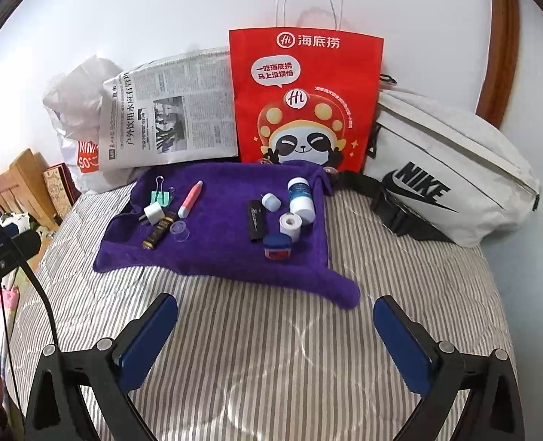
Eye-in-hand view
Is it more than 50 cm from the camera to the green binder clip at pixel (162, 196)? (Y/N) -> N
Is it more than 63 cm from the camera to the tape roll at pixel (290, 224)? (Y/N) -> N
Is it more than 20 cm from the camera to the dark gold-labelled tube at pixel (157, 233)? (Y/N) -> Y
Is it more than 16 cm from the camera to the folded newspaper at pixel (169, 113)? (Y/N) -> Y
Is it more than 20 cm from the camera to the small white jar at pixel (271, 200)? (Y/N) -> Y
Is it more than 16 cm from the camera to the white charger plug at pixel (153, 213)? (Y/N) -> Y
